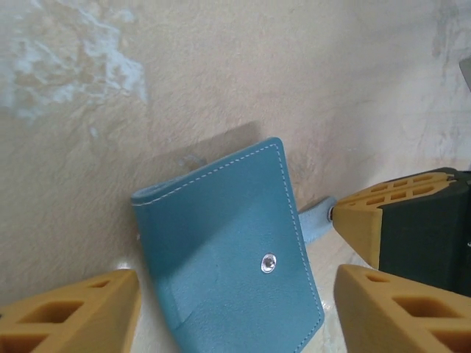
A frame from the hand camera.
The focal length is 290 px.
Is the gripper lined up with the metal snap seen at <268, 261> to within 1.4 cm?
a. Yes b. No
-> b. No
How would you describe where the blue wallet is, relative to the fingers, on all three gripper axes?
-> Left: 0.6 cm / up: 0.5 cm / forward: 2.0 cm.
